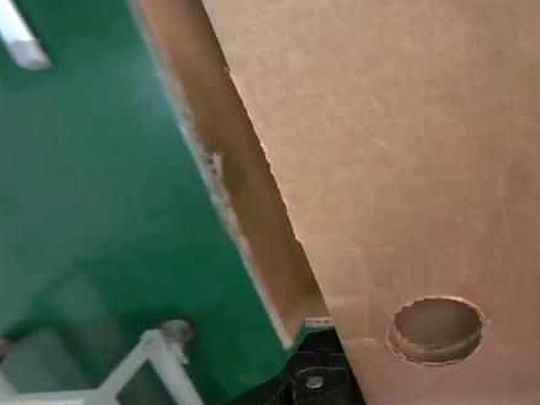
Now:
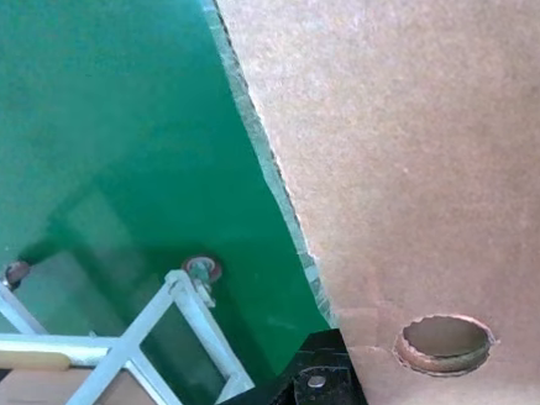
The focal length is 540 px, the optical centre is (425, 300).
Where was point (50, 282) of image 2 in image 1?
[31, 356]
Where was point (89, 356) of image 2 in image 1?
out of view
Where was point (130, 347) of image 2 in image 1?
[106, 398]
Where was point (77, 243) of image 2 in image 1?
[57, 320]
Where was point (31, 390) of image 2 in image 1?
out of view
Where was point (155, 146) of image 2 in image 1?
[132, 222]
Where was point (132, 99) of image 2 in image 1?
[113, 182]
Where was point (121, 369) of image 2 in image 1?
out of view
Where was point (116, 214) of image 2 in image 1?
[97, 287]
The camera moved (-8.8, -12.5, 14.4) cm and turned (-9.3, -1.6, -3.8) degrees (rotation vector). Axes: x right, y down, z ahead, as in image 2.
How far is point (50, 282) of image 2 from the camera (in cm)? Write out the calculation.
In image 1: (31, 356)
Lens distortion: too large to triangulate
Depth by eye ≈ 170.4 cm
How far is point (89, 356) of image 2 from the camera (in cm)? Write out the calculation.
In image 1: out of view, so can't triangulate
Depth by eye ≈ 115.0 cm
